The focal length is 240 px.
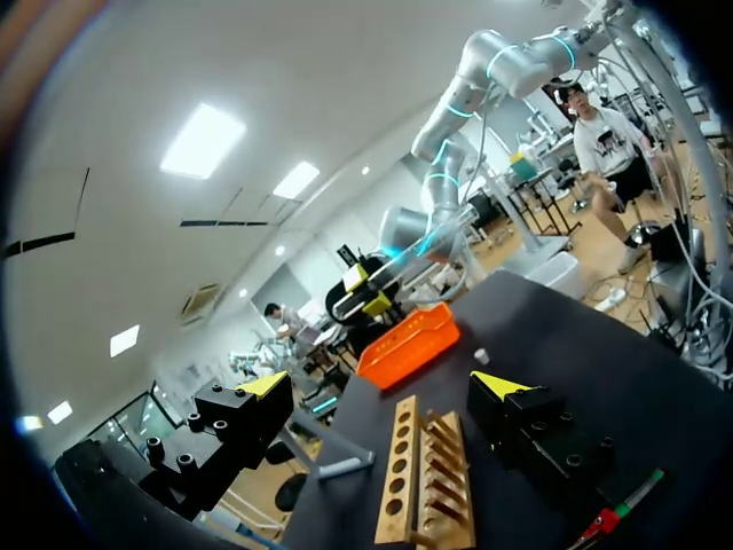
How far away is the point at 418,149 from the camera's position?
672mm

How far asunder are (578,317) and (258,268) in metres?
5.112

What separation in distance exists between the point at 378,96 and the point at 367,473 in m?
3.436

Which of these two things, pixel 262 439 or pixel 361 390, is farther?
pixel 361 390

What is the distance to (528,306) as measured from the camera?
46.9 cm

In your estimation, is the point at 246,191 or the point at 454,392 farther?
the point at 246,191

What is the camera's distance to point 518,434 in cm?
5.8

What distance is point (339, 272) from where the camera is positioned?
5.679 meters

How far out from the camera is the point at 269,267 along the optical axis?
5.103 metres

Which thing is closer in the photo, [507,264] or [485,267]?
[507,264]

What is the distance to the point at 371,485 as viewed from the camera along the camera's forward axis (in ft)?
1.045

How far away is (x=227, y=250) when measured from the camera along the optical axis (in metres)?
3.093

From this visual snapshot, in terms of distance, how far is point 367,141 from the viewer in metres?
3.478

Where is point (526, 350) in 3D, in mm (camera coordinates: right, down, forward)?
(263, 113, 368)

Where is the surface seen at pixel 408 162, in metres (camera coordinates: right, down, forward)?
(0.677, -2.868, 5.048)

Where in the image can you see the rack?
(423, 476)

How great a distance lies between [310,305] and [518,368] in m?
5.830

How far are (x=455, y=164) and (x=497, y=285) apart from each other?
38.5cm
